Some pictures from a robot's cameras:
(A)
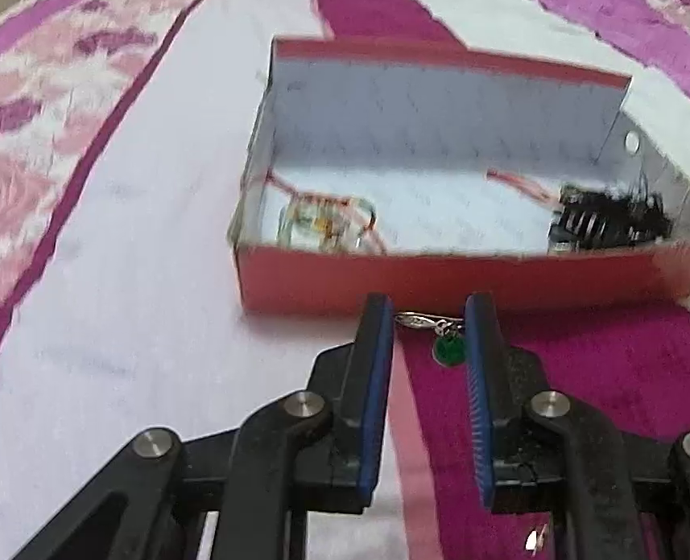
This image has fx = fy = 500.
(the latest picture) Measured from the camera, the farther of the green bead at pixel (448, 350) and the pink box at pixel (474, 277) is the pink box.
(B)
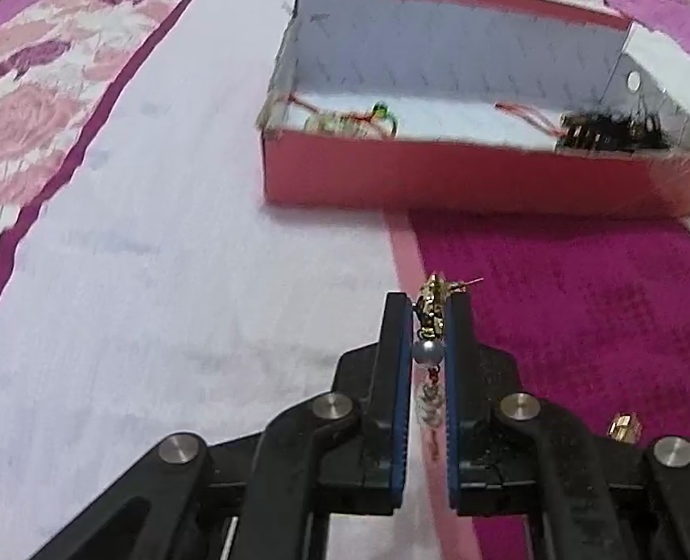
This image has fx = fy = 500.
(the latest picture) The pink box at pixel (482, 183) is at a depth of 0.23 m.
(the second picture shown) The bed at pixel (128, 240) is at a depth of 0.22 m.
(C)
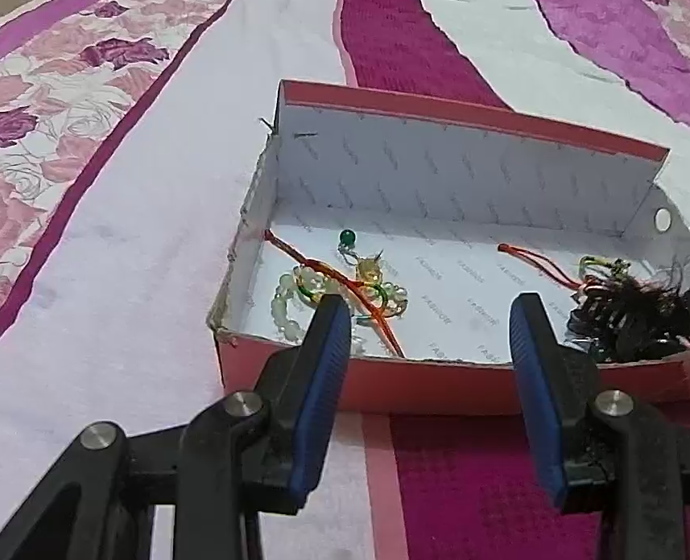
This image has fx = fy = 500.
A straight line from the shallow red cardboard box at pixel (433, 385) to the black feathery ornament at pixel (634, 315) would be 0.12 m long.
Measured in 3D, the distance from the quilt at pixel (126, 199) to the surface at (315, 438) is 0.27 m.
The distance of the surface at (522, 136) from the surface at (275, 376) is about 0.25 m.
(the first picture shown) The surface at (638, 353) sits 0.22 m from the camera.
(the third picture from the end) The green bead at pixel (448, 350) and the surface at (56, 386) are 0.18 m apart.
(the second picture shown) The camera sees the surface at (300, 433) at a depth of 0.08 m.
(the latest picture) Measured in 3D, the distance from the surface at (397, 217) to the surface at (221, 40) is 0.40 m.
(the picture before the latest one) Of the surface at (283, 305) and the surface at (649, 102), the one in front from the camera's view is the surface at (283, 305).
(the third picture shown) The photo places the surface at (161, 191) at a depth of 0.31 m.
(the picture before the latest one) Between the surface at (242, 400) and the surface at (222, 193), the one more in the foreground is the surface at (242, 400).
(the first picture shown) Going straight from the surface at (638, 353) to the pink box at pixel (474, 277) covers 0.10 m.
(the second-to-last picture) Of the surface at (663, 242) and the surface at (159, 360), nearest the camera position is the surface at (159, 360).
